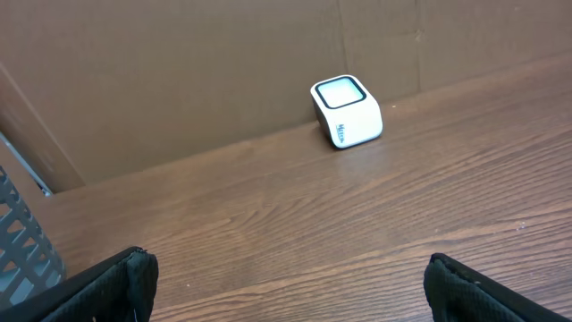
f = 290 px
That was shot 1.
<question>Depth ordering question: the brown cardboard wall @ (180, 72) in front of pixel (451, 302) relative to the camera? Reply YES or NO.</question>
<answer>NO.</answer>
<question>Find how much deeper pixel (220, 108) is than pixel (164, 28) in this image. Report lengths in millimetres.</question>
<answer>84</answer>
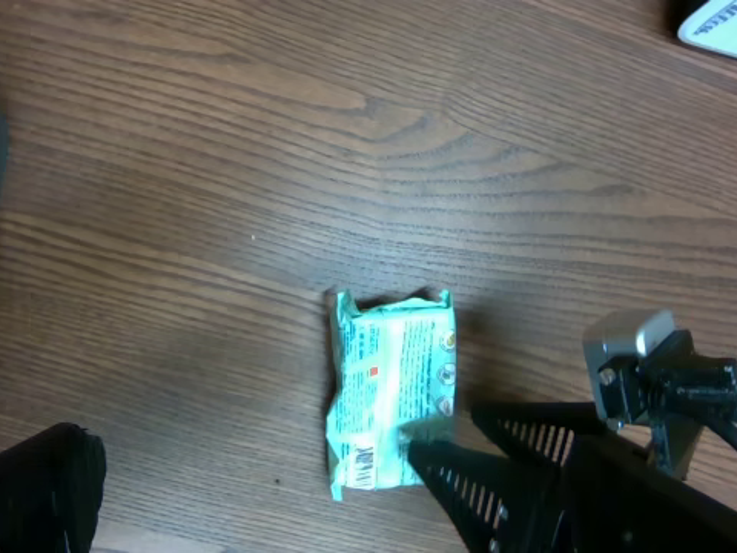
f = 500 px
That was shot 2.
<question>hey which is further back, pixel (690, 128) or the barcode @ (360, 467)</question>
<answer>pixel (690, 128)</answer>
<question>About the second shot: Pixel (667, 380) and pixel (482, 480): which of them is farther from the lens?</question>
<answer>pixel (482, 480)</answer>
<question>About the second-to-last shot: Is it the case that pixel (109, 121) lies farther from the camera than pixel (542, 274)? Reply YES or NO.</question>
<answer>YES.</answer>
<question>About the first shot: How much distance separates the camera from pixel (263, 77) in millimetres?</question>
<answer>589</answer>
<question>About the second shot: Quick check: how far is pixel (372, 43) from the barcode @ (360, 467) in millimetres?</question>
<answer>253</answer>
